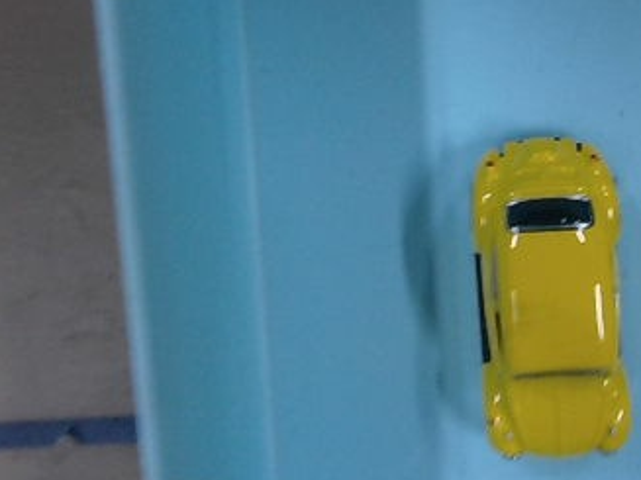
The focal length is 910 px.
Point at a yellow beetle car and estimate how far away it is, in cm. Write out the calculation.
Pixel: (543, 196)
Edge pixels: (541, 137), (560, 454)
Span in the image = sqrt((560 - 541)**2 + (454 - 137)**2) = 318 px
True span ~ 9.8 cm
Depth = focal length * true span / span in the image = 910 * 9.8 / 318 = 28.0 cm
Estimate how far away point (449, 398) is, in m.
0.31
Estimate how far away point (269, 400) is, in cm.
31.5
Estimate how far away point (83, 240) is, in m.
0.31
